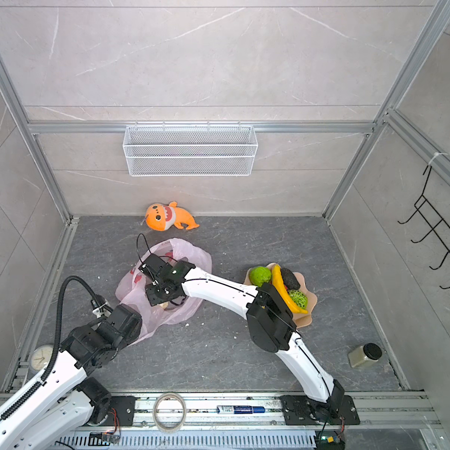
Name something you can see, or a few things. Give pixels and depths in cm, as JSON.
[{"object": "green round guava fruit", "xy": [258, 275], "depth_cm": 92.4}, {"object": "green fruit in bag", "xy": [298, 297], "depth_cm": 88.5}, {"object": "banana in bag", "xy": [277, 270], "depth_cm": 94.5}, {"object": "dark avocado", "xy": [291, 282], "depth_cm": 93.2}, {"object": "pink shell-shaped plate", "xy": [301, 320], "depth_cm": 88.7}, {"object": "orange fish plush toy", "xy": [160, 217], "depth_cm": 111.3}]
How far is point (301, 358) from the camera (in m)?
0.604
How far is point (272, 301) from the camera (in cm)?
57.0
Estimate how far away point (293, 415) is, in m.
0.741
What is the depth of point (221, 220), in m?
1.218
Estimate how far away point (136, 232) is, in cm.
117.3
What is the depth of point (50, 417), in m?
0.561
